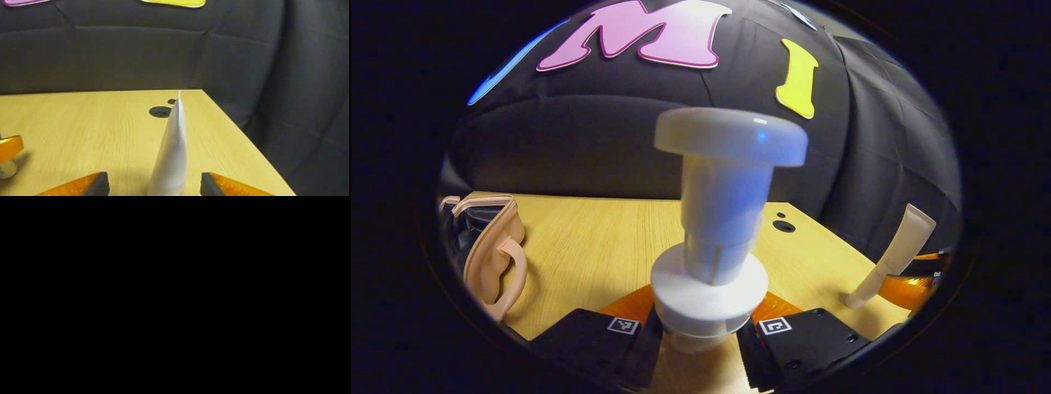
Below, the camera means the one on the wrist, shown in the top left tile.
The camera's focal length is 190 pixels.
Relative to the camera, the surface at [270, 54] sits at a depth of 52.7cm.
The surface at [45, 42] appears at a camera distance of 33.3cm.
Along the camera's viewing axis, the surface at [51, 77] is 39.6cm out.
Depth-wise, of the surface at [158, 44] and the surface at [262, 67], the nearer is the surface at [158, 44].
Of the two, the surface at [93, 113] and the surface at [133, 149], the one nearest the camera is the surface at [133, 149].
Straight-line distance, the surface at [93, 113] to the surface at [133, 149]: 14.5cm.
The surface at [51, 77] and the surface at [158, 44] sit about 29.4cm from each other.
